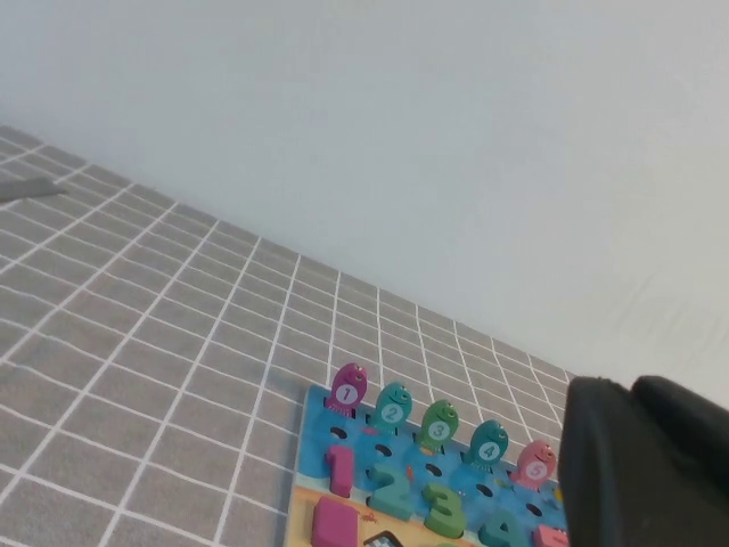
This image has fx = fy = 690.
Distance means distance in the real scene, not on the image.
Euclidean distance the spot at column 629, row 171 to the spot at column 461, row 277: 0.20 m
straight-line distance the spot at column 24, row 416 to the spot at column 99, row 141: 0.44 m
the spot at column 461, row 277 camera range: 0.77 m
